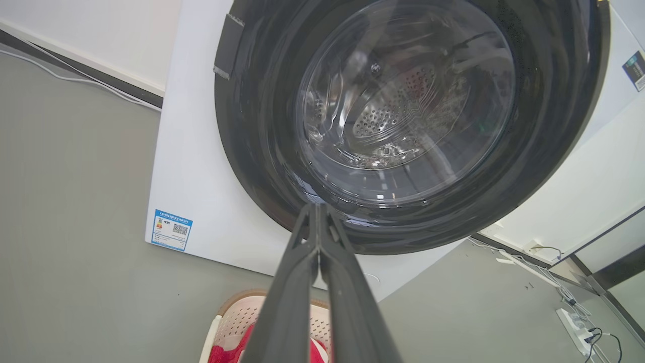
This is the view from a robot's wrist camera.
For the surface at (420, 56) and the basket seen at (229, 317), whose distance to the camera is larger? The basket seen at (229, 317) is further.
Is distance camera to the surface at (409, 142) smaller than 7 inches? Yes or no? no
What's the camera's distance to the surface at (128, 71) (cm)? 90.2 centimeters from the camera.
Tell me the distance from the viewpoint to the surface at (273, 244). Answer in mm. About 498 millimeters.
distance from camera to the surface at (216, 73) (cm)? It's 26.7 centimeters away.
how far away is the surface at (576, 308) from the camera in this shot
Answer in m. 1.037 meters or so.
